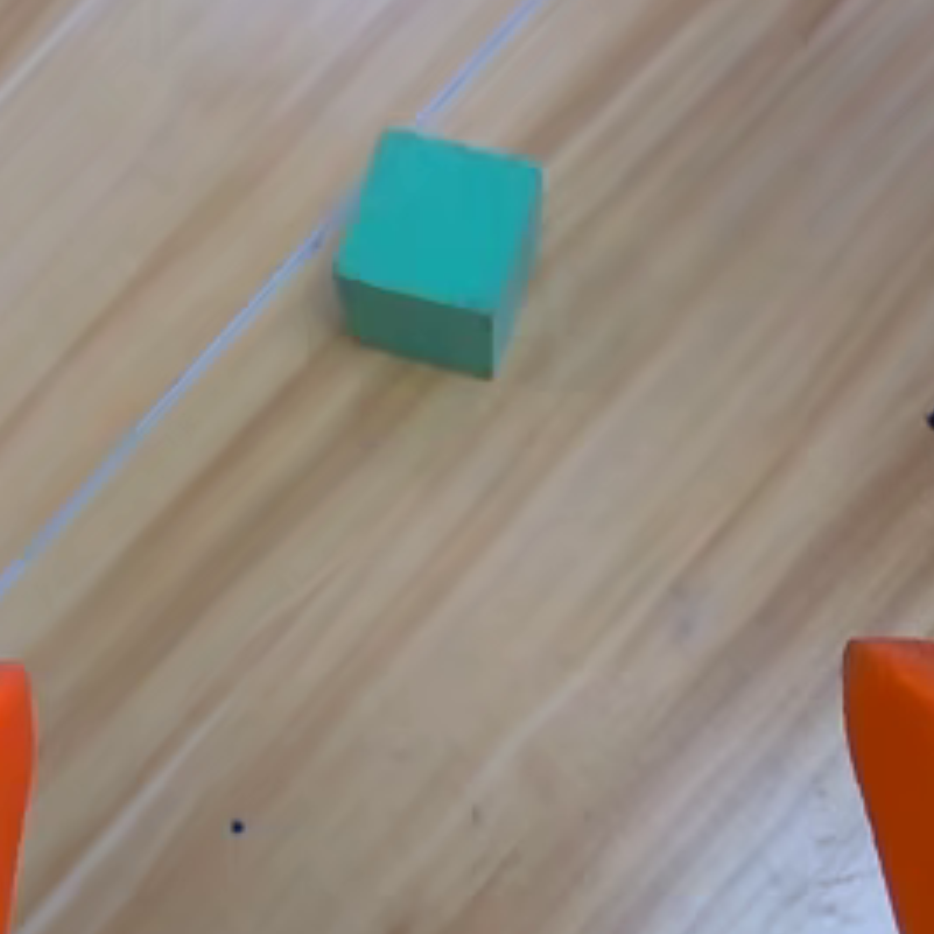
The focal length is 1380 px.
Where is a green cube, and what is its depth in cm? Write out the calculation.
Pixel: (442, 239)
Edge pixels: (407, 353), (465, 148)
Span in the image = √((465 - 407)² + (353 - 148)²) = 213 px
Real span ≈ 5.1 cm
Distance = focal length × real span / span in the image = 1380 × 5.1 / 213 = 33.0 cm
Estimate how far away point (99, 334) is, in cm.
37.1
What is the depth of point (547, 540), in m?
0.35
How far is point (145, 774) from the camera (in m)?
0.35
